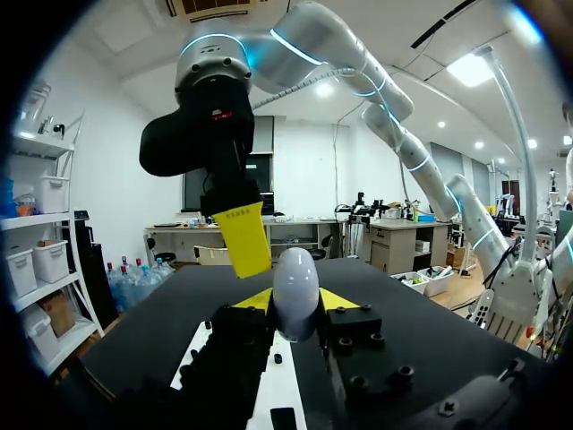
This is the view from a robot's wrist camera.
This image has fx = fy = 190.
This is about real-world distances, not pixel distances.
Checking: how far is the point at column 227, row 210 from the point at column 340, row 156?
325 centimeters
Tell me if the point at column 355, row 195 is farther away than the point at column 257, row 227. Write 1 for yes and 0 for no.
1
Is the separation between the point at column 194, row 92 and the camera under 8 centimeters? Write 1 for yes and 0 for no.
0
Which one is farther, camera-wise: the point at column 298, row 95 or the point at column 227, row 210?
the point at column 298, row 95
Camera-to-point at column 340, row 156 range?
305 centimeters
